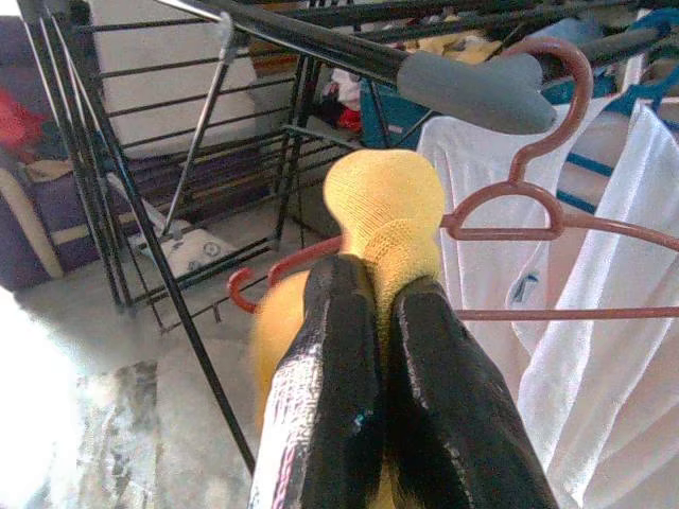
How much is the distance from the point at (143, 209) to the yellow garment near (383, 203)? about 612 mm
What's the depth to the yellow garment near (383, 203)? about 100 mm
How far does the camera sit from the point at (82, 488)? about 830 mm
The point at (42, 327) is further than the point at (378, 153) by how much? about 1096 mm
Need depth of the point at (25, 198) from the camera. about 1228 mm
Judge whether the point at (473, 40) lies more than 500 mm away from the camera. yes
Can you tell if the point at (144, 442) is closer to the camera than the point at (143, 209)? no
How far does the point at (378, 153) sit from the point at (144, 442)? about 998 mm
